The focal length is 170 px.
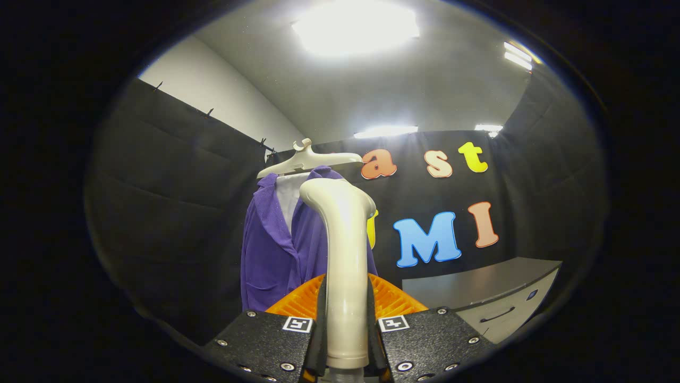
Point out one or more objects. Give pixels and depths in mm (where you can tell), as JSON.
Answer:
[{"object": "garment steamer", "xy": [345, 266], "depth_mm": 114}, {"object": "purple garment", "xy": [271, 250], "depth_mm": 417}, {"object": "white hanger", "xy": [308, 160]}]

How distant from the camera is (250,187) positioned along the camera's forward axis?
1.144 metres

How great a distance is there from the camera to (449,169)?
95.6 cm

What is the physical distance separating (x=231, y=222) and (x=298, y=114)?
2.555 metres

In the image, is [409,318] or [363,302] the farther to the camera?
[363,302]

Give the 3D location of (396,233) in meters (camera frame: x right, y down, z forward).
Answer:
(0.275, 0.220, 0.904)

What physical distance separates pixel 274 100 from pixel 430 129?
2.904 metres

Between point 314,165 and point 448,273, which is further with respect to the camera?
point 448,273

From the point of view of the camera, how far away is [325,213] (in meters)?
0.150

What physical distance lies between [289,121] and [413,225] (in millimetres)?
2984

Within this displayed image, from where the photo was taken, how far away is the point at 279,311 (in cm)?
7.2

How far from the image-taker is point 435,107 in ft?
7.410

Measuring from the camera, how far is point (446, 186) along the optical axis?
918mm

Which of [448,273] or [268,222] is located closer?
[268,222]

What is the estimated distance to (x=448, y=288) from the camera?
15.74 inches

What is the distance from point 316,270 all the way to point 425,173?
0.928m

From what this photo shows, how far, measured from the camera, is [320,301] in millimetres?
89

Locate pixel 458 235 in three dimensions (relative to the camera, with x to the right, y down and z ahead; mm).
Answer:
(606, 228, 780)
